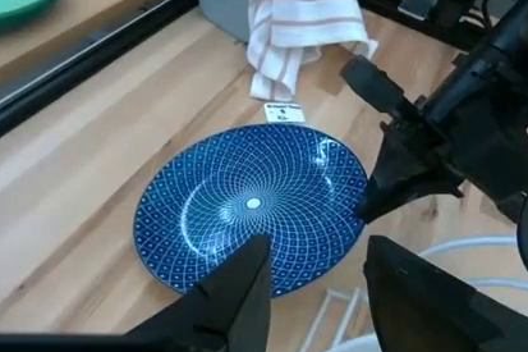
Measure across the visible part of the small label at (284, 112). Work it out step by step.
True span ≈ 4.7 cm
Edge pixels: (266, 112), (302, 112)
Apparent span = 302 − 266 = 36 px
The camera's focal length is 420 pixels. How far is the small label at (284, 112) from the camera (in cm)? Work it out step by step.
Depth = focal length × true span ÷ apparent span = 420 × 4.7 ÷ 36 = 54.8 cm
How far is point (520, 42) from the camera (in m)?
0.257
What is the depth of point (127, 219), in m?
0.395
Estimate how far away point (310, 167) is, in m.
0.413
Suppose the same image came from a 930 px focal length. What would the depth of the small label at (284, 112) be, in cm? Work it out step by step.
Depth = focal length × true span ÷ apparent span = 930 × 4.7 ÷ 36 = 121.4 cm
